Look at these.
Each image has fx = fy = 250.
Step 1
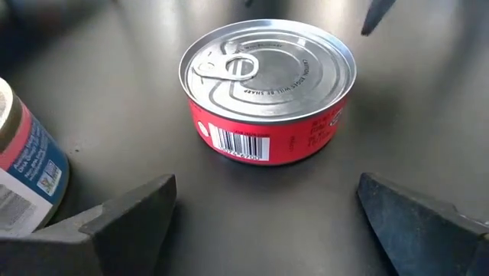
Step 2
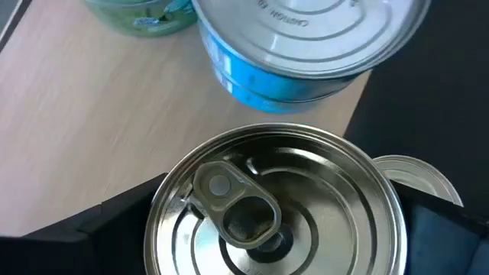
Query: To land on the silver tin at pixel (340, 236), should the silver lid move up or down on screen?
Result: down
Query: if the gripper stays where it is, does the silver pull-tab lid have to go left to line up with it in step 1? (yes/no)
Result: no
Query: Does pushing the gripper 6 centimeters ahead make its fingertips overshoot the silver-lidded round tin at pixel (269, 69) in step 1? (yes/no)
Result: yes
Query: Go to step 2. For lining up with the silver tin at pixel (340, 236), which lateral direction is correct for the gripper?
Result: right
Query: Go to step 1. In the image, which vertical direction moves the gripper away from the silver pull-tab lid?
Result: down
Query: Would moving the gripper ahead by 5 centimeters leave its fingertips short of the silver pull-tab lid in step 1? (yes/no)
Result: no
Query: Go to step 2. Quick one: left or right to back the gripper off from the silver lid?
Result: left
